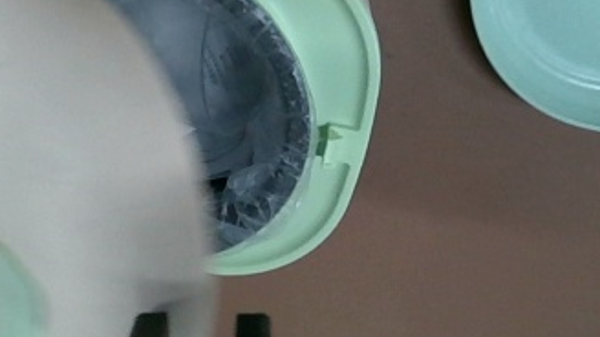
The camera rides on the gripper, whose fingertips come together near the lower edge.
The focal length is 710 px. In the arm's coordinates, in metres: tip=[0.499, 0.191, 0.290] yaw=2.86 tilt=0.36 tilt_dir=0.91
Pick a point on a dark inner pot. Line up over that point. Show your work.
Dark inner pot: at (216, 99)
Spot straight below the gripper: (217, 293)
Offset right in the image ≈ -0.019 m
Offset up in the image ≈ -0.005 m (as if seen from straight overhead; perspective puts the point's pixel above the landing spot)
Image right, in the arm's axes = (cos(yaw), sin(yaw)) = (cos(2.86), sin(2.86)) = (-0.961, 0.278)
Image up, in the arm's axes = (-sin(yaw), cos(yaw)) = (-0.278, -0.961)
Move = offset right · image right + offset up · image up = -0.019 · (-0.961, 0.278) + (-0.005) · (-0.278, -0.961) = (0.020, 0.000) m
Goal = tip + move = (0.499, 0.191) + (0.020, 0.000) = (0.519, 0.191) m
Length of the move = √(0.020² + 0.000²) = 0.02000 m
Lined up before the move (within 0.02 m)? 0.02000 ≥ 0.02, so no
